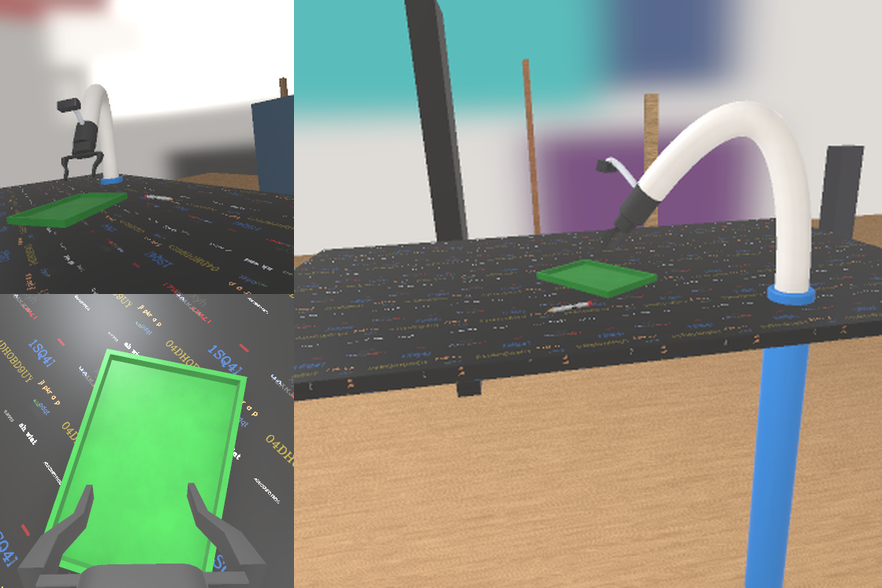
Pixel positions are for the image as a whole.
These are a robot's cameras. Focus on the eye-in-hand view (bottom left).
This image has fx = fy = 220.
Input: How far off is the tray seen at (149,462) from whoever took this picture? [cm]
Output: 24.7 cm
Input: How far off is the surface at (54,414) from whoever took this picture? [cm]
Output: 26.6 cm
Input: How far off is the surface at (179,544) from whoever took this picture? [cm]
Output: 22.8 cm
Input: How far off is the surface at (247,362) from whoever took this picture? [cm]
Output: 27.6 cm
